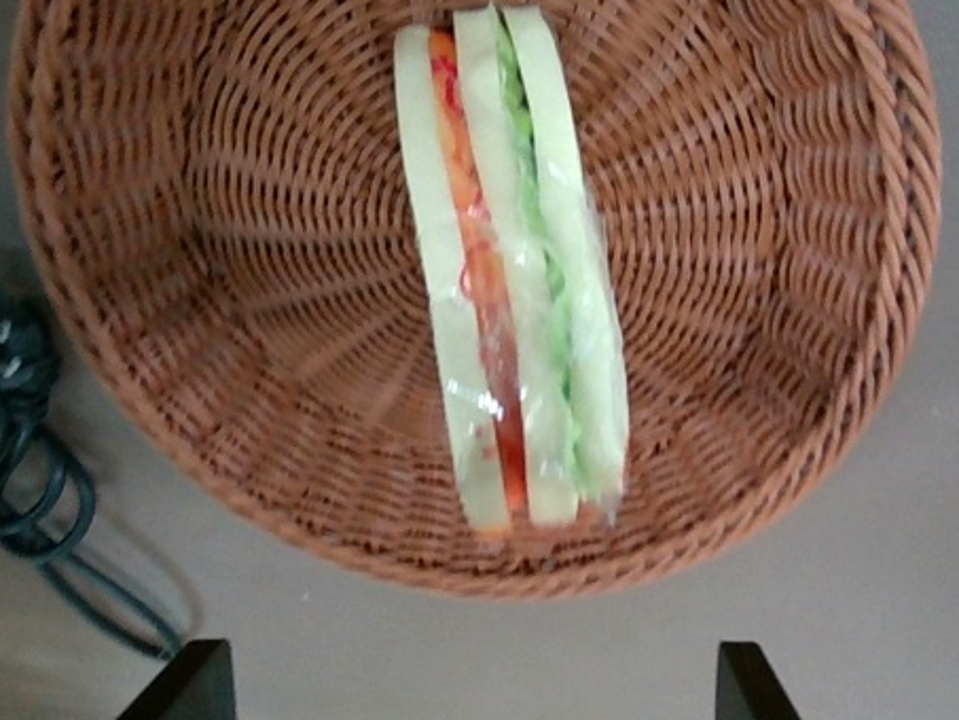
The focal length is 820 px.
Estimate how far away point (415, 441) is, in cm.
35.6
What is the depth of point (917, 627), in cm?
40.5
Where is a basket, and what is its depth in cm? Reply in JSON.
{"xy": [178, 189], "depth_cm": 30.3}
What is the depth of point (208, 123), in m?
0.290
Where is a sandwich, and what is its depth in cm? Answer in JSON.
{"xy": [504, 276], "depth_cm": 23.0}
